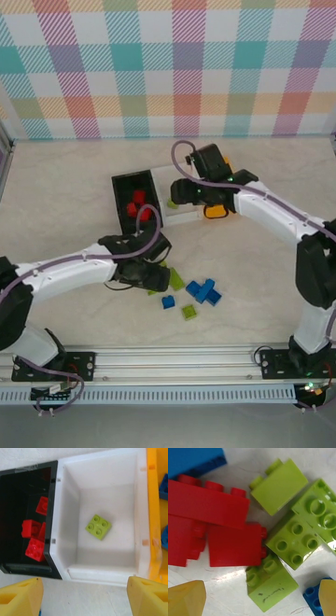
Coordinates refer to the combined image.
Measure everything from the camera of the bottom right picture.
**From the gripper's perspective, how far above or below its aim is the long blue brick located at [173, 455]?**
up: 70 mm

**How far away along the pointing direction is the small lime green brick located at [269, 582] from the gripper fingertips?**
14 mm

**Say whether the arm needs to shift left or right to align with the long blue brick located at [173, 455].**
left

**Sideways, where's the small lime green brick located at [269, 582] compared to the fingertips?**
right: 5 mm

